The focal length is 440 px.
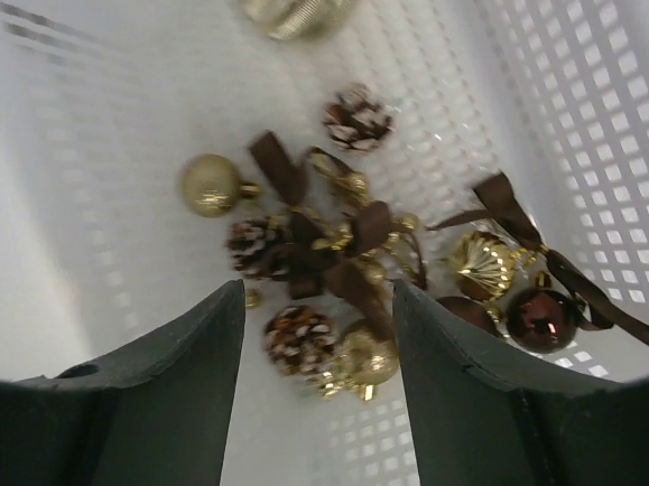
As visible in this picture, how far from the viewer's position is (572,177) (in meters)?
0.24

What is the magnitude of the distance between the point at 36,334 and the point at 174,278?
11.4 centimetres

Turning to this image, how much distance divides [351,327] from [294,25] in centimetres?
17.3

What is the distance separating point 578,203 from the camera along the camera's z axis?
0.24 metres

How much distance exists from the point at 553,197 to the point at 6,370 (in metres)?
0.39

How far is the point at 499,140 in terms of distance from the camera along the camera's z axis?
0.27m

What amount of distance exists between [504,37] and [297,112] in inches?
5.01

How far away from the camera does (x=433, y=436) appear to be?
10.0 centimetres

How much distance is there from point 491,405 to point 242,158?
9.50 inches

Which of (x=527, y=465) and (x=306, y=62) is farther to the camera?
(x=306, y=62)

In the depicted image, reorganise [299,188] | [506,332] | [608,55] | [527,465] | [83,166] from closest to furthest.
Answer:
[527,465] < [608,55] < [506,332] < [299,188] < [83,166]

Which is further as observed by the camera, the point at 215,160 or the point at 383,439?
the point at 383,439

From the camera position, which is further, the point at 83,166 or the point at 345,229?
the point at 83,166

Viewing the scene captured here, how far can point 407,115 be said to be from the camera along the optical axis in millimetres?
270

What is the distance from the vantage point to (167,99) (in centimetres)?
29.0

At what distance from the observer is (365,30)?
26.8 centimetres

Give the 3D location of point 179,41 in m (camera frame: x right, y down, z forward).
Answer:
(-0.094, -0.131, 0.284)

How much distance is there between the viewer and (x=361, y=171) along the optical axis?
10.71 inches

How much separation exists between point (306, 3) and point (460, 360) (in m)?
0.21

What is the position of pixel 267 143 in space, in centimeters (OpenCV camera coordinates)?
(-3.5, -6.2, 27.2)

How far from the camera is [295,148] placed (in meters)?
0.28

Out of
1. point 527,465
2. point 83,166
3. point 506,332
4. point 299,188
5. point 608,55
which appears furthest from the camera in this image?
point 83,166

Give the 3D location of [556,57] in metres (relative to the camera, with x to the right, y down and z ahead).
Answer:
(0.119, -0.095, 0.225)
